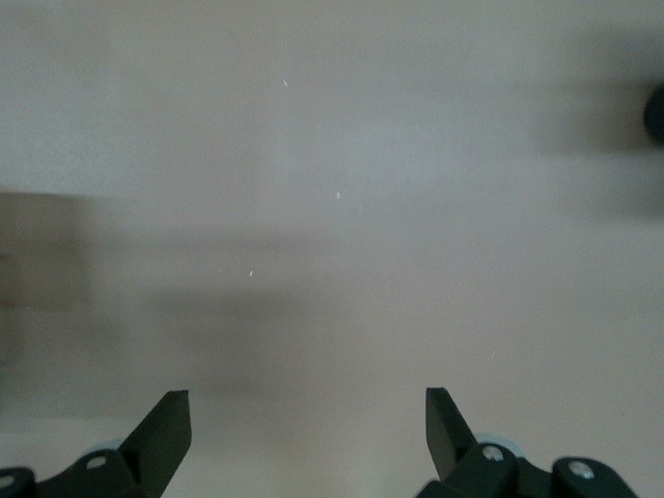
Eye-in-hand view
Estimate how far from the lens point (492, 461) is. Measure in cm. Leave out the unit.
10.1

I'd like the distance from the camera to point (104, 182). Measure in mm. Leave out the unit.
577

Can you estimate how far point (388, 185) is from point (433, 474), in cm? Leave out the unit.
47.0

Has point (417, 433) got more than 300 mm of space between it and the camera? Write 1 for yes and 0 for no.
1

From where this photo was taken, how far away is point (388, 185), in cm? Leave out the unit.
57.9

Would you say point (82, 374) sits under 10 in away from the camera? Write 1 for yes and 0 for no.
0

